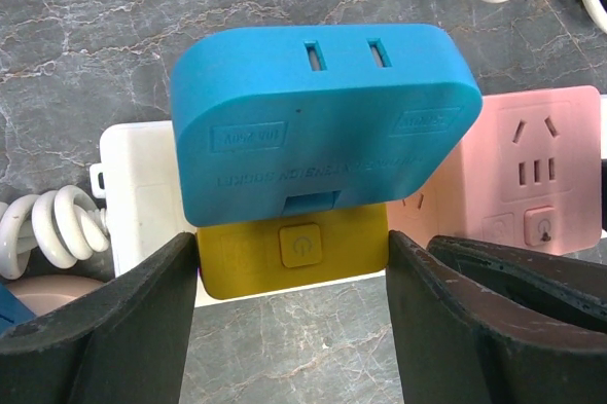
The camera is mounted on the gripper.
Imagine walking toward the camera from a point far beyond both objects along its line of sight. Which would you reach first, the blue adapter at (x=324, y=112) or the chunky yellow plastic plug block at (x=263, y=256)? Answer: The chunky yellow plastic plug block.
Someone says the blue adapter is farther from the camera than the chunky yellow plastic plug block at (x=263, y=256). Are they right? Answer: No.
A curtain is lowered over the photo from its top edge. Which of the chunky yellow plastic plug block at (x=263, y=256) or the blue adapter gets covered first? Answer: The blue adapter.
